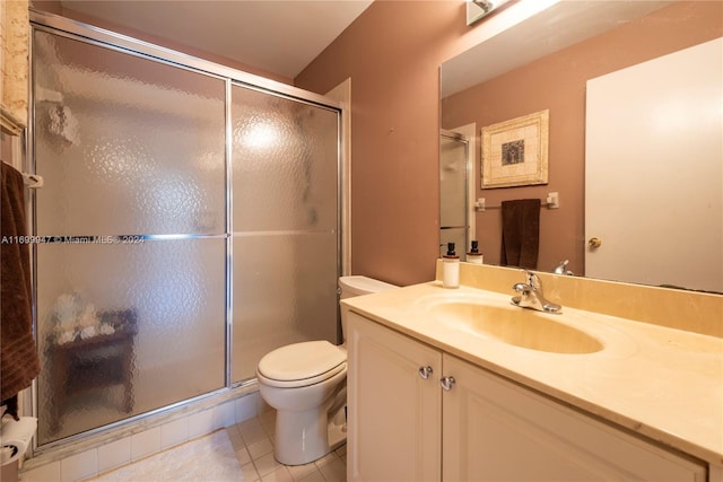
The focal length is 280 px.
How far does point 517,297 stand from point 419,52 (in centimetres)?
126

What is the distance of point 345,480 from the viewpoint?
4.03ft

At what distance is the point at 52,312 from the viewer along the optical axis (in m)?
1.21

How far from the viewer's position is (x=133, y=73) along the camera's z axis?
4.37ft

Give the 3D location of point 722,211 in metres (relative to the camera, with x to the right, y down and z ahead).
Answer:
(0.91, -0.07, 0.71)

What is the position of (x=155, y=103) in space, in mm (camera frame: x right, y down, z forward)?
(-1026, -686, 1391)

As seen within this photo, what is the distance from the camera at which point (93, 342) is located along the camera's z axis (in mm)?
1297

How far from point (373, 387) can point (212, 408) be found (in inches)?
45.5

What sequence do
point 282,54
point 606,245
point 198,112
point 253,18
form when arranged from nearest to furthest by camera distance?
1. point 606,245
2. point 198,112
3. point 253,18
4. point 282,54

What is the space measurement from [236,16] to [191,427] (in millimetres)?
2438

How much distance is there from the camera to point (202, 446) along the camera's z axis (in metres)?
1.43

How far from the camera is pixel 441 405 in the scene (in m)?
0.70

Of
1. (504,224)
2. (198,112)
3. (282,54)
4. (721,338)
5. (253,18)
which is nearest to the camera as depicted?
(721,338)

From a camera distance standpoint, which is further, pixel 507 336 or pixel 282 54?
pixel 282 54

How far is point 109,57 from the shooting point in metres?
1.27

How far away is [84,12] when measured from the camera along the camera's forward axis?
173 centimetres

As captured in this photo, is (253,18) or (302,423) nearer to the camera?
(302,423)

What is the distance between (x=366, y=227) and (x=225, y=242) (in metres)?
0.84

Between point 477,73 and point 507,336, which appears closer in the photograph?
point 507,336

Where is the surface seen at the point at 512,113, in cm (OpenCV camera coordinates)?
(59, -50, 110)

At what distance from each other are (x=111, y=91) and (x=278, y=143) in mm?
792

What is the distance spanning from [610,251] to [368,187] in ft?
3.99

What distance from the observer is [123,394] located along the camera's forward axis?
4.48ft
